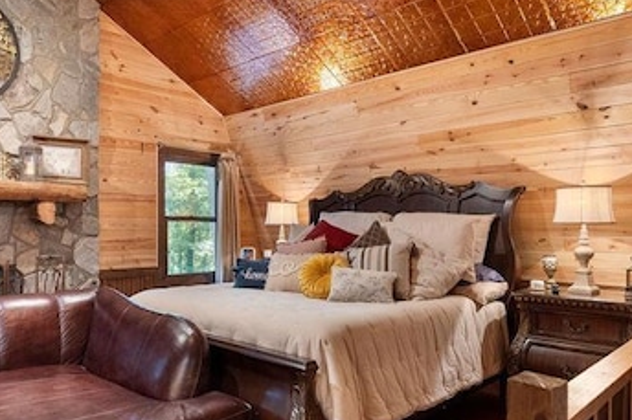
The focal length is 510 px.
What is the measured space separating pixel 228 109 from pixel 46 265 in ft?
7.73

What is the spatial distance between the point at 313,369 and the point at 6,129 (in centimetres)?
345

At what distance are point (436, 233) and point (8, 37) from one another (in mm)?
3666

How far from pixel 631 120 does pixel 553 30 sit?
723 mm

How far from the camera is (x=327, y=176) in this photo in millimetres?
4832

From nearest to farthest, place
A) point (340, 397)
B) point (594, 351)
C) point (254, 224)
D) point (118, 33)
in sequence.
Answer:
point (340, 397) < point (594, 351) < point (118, 33) < point (254, 224)

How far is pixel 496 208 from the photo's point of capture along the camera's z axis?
3.65m

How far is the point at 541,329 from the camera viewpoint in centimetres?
309

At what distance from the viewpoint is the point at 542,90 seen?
3.45 m

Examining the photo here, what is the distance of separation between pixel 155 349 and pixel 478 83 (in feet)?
9.26

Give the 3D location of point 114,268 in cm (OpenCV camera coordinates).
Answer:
(-186, 55, 463)

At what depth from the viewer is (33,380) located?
2.23 meters

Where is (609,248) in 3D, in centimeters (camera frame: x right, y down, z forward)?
(181, 25, 330)

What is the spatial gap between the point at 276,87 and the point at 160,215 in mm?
1681

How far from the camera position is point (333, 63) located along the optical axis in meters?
4.29

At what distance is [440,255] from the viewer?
331 cm

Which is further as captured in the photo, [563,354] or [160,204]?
[160,204]

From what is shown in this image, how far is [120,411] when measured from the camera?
6.11 feet

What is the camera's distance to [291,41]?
4.20m

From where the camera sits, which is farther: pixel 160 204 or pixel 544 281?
pixel 160 204

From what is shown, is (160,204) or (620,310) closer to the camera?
(620,310)

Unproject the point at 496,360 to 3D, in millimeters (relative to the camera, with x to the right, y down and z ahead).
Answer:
(1143, 964, 3301)

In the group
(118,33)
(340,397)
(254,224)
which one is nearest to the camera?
(340,397)
